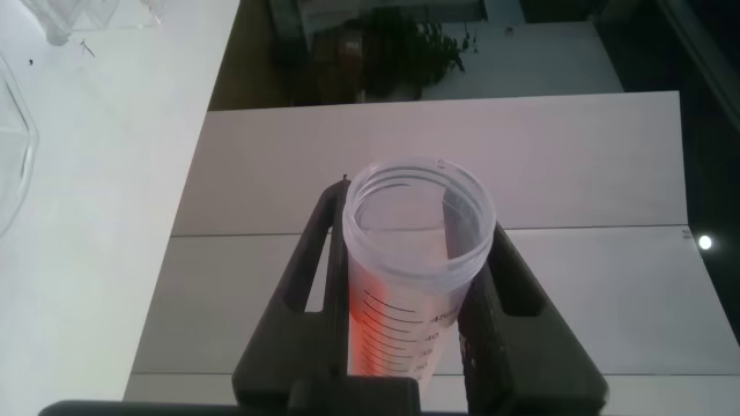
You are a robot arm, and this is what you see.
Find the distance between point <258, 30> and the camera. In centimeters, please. 285.6 centimeters
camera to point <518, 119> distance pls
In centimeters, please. 118.1 centimeters
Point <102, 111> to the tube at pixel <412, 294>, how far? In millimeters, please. 287 millimeters
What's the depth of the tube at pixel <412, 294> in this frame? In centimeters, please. 8.5 centimeters
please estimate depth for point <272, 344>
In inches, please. 2.7 inches
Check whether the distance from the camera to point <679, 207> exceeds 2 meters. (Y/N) N
